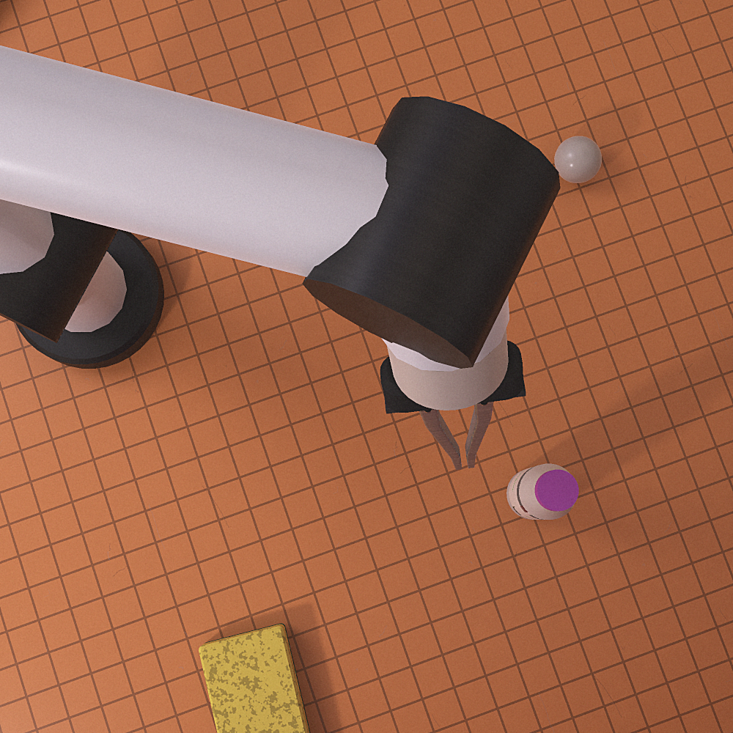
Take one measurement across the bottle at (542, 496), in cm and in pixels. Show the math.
Physical size ≈ 4.1 cm
Endpoints: (542, 464), (542, 519)
Size in pixels = 519 - 464 = 55 px
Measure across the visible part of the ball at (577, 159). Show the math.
Physical size ≈ 3.8 cm
Endpoints: (561, 143), (593, 175)
Size in pixels = √((593 - 561)² + (175 - 143)²) = 45 px
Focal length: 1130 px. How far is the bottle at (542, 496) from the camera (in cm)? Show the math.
Depth = focal length · physical size / size in pixels = 1130 · 4.1 / 55 = 84.2 cm
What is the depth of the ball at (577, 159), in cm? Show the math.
Depth = focal length · physical size / size in pixels = 1130 · 3.8 / 45 = 95.4 cm
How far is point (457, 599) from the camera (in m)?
0.929
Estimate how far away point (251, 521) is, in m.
0.936
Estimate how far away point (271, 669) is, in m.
0.894
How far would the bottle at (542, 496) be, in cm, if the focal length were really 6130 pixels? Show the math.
Depth = focal length · physical size / size in pixels = 6130 · 4.1 / 55 = 457.0 cm
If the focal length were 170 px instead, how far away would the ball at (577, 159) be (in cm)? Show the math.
Depth = focal length · physical size / size in pixels = 170 · 3.8 / 45 = 14.4 cm
